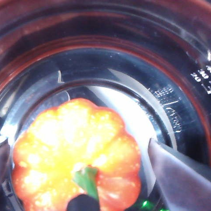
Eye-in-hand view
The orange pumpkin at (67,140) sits 1.2 inches from the gripper's fingertips.
